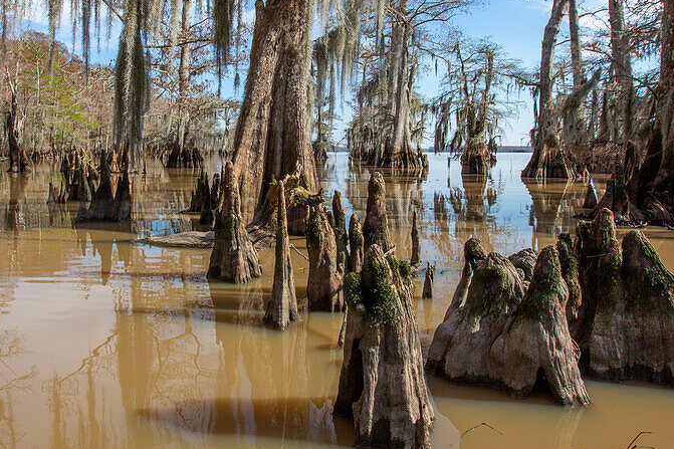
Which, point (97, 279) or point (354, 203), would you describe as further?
point (354, 203)

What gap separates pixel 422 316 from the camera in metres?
4.99

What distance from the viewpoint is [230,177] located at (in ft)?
24.7

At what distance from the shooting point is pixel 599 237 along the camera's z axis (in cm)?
379

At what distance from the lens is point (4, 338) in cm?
415

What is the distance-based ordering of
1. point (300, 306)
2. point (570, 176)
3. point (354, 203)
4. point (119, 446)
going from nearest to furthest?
point (119, 446) → point (300, 306) → point (354, 203) → point (570, 176)

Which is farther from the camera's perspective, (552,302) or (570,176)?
(570,176)

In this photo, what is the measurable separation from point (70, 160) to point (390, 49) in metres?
13.9

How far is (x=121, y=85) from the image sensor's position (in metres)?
7.95

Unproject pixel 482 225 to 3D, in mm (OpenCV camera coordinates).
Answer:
(2707, -19, 10385)

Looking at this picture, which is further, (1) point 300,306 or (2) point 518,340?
(1) point 300,306

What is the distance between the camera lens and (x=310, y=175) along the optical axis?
29.8 ft

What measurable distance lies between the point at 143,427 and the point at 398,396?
1398 millimetres

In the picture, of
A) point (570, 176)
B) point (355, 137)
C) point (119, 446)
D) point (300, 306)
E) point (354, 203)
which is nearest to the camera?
point (119, 446)

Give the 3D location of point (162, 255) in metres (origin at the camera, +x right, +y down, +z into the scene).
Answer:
(-2.46, 0.42, 7.47)

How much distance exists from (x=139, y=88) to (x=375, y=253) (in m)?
6.39

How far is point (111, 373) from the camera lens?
3658 millimetres

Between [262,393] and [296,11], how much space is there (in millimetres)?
7046

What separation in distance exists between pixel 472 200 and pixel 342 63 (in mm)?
6675

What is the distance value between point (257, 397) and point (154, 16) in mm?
6565

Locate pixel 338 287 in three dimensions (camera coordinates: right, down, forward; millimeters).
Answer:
(-6, 578, 5170)

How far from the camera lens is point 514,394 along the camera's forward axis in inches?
135

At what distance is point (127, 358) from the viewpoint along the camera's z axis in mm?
3923
